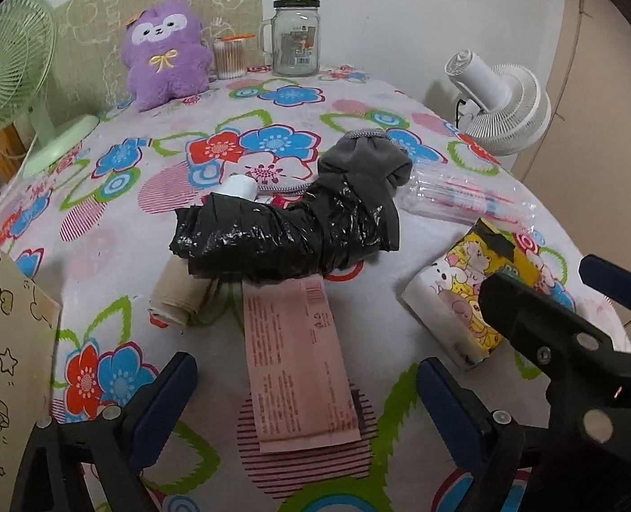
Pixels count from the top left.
The surface at x=273, y=106 lies at a distance from the surface at x=216, y=197 of about 23.0 centimeters.
The surface at x=280, y=281 lies at a distance from the surface at x=350, y=215 of about 4.5 centimeters.
The surface at x=157, y=201 lies at a distance from the surface at x=292, y=456 of about 18.7 centimeters.
Relative to the camera, the surface at x=350, y=215 sits at a depth of 12.7 centimeters.
